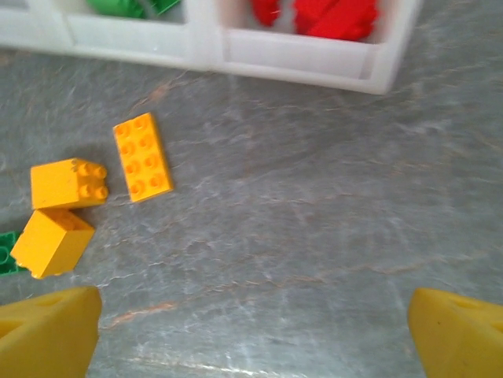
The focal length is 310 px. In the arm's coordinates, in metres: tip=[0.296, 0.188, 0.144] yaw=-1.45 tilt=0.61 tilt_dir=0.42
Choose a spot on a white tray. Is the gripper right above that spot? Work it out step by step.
White tray: pixel (207, 35)
Spot straight below the gripper: (292, 258)
Offset right in the picture ≈ -0.047 m
Offset up in the picture ≈ 0.143 m
Picture right, in the arm's axes = (cos(yaw), sin(yaw)) = (cos(-1.45), sin(-1.45)) = (0.121, -0.993)
Picture up, in the arm's axes = (-sin(yaw), cos(yaw)) = (0.993, 0.121)
Move = offset right × picture right + offset up × picture up = -0.047 × (0.121, -0.993) + 0.143 × (0.993, 0.121) = (0.136, 0.064) m
Goal = tip + move = (0.296, 0.188) + (0.136, 0.064) = (0.432, 0.252) m
Distance to move = √(0.136² + 0.064²) = 0.150 m
Lined up (within 0.02 m)? 0.150 ≥ 0.02, so no
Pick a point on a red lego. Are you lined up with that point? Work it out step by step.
Red lego: pixel (266, 13)
Spot straight below the gripper: (292, 258)
Offset right in the picture ≈ -0.014 m
Offset up in the picture ≈ 0.174 m
Picture right, in the arm's axes = (cos(yaw), sin(yaw)) = (cos(-1.45), sin(-1.45)) = (0.121, -0.993)
Picture up, in the arm's axes = (-sin(yaw), cos(yaw)) = (0.993, 0.121)
Move = offset right × picture right + offset up × picture up = -0.014 × (0.121, -0.993) + 0.174 × (0.993, 0.121) = (0.171, 0.035) m
Goal = tip + move = (0.296, 0.188) + (0.171, 0.035) = (0.467, 0.223) m
Distance to move = √(0.171² + 0.035²) = 0.175 m
Lined up (within 0.02 m)? 0.175 ≥ 0.02, so no
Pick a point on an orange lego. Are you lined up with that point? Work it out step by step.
Orange lego: pixel (137, 138)
Spot straight below the gripper: (292, 258)
Offset right in the picture ≈ -0.117 m
Offset up in the picture ≈ 0.090 m
Picture right, in the arm's axes = (cos(yaw), sin(yaw)) = (cos(-1.45), sin(-1.45)) = (0.121, -0.993)
Picture up, in the arm's axes = (-sin(yaw), cos(yaw)) = (0.993, 0.121)
Move = offset right × picture right + offset up × picture up = -0.117 × (0.121, -0.993) + 0.090 × (0.993, 0.121) = (0.075, 0.127) m
Goal = tip + move = (0.296, 0.188) + (0.075, 0.127) = (0.371, 0.315) m
Distance to move = √(0.075² + 0.127²) = 0.147 m
Lined up (within 0.02 m)? 0.147 ≥ 0.02, so no
